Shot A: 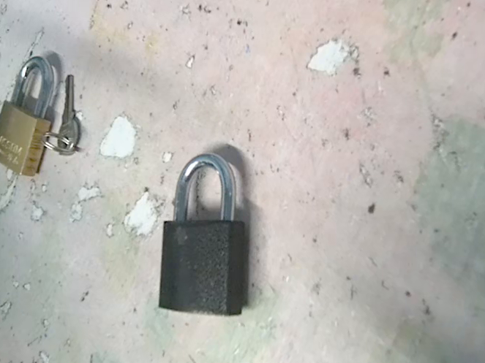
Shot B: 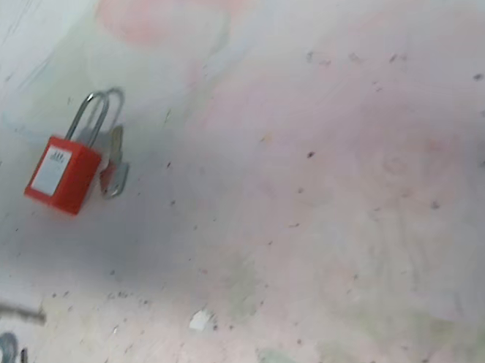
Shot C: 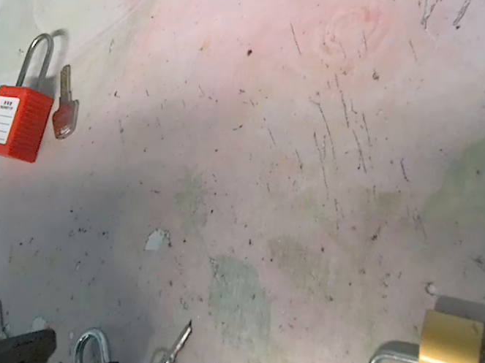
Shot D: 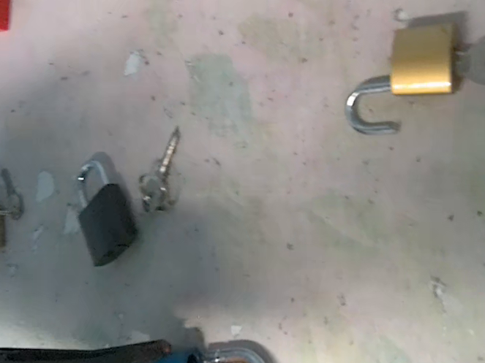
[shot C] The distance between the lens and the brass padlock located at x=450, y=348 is sixteen centimetres.
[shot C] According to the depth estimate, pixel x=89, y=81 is thirty-four centimetres from the camera.
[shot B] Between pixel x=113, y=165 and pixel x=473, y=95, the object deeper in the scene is pixel x=113, y=165.
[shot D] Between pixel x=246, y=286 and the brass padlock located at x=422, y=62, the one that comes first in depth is the brass padlock located at x=422, y=62.
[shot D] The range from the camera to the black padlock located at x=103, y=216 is twenty-six centimetres.
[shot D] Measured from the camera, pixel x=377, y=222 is seventeen centimetres away.
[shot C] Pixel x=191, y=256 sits twenty-five centimetres from the camera.
